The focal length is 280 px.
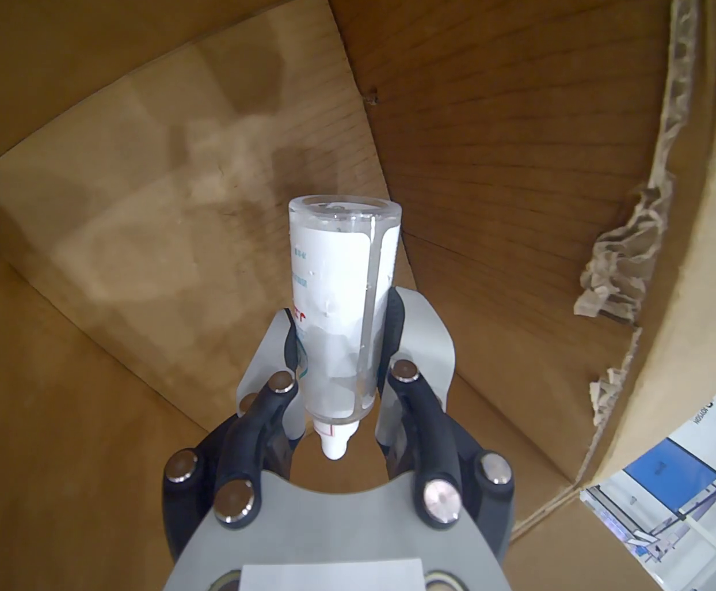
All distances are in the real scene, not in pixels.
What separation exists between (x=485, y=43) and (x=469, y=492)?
127 millimetres

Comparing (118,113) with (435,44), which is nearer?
(435,44)

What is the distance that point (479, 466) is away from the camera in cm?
6.6

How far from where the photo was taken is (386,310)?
0.110 metres

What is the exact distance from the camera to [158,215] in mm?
150

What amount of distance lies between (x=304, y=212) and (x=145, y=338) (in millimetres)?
162

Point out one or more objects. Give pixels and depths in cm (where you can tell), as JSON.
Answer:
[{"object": "small clear bottle", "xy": [342, 282]}, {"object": "bare cardboard floor", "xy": [134, 235], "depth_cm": 15.0}]

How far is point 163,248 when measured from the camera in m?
0.159

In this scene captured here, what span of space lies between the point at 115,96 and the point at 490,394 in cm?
29.0

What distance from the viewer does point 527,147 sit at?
0.297ft

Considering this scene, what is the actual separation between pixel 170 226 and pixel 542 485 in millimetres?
288

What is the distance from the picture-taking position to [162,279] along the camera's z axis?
0.542 feet

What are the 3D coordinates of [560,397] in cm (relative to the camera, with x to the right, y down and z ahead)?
(10.3, 5.3, 14.0)

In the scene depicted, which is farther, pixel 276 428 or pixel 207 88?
pixel 207 88

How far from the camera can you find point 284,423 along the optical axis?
7.9 cm

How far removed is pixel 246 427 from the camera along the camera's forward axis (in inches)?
2.73

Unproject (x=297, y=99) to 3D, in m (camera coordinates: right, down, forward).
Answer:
(-0.034, -0.109, 0.152)
